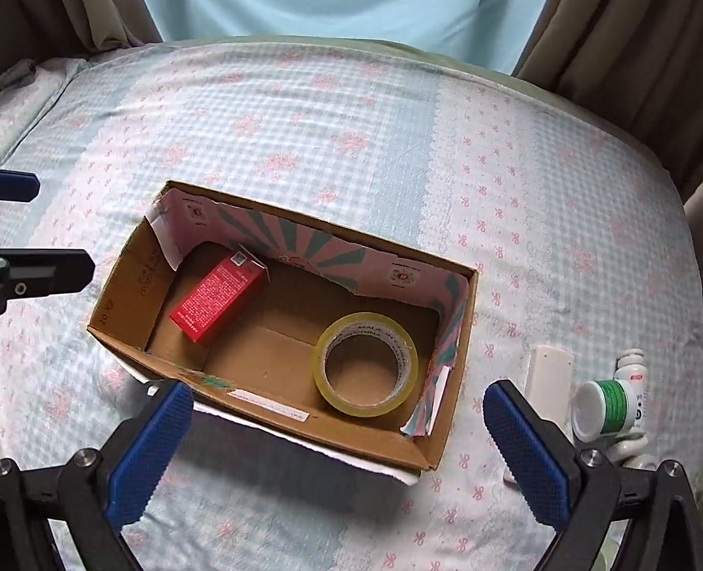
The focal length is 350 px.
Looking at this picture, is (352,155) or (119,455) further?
(352,155)

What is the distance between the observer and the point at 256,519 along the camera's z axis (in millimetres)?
266

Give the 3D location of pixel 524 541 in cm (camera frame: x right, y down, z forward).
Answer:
(18.7, 27.3, 25.8)

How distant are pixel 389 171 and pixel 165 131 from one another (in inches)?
13.61

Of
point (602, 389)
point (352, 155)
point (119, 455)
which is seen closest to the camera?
point (119, 455)

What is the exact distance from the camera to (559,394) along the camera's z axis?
1.024ft

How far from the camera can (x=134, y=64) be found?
0.507 meters

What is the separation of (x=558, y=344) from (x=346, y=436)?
0.273 metres

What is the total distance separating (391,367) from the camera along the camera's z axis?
0.323m

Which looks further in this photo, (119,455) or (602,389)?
(602,389)

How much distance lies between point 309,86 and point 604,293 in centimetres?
53.0

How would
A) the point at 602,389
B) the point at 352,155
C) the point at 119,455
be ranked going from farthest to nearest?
the point at 352,155, the point at 602,389, the point at 119,455

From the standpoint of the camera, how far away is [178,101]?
46.2 centimetres

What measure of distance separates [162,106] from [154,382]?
1.549 ft

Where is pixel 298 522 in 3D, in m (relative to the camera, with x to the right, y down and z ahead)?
(-0.048, 0.225, 0.267)

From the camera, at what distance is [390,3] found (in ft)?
1.852

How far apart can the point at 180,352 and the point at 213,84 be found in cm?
44.9

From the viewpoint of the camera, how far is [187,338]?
31.9cm

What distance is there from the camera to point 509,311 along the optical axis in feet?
1.182

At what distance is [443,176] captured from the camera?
0.427m

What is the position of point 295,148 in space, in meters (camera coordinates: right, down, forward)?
(-0.073, -0.183, 0.432)

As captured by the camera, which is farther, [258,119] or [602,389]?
[258,119]

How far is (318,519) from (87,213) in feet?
1.567
